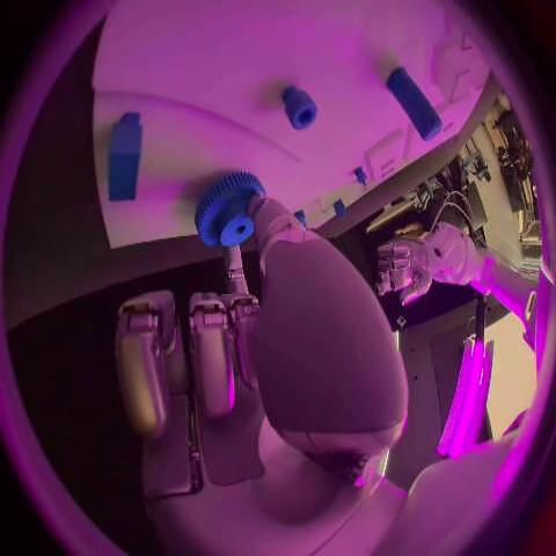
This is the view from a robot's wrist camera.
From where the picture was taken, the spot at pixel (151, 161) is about 5.9 centimeters away.
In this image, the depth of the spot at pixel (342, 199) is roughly 26.4 centimeters.
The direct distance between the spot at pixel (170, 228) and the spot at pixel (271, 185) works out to 10.0 centimeters.
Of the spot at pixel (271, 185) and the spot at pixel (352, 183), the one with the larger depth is the spot at pixel (352, 183).
